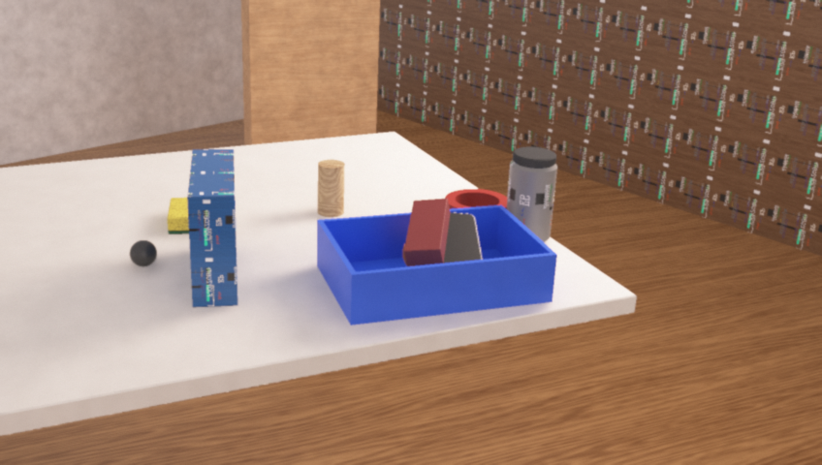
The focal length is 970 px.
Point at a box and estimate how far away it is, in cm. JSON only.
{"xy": [212, 228], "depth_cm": 129.9}
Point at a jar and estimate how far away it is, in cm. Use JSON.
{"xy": [532, 189], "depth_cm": 155.0}
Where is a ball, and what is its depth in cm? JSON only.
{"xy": [142, 253], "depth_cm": 143.1}
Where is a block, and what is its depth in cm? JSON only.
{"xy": [427, 232], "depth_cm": 138.5}
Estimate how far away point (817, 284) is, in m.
3.79
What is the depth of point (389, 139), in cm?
210.9
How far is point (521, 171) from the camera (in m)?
1.55
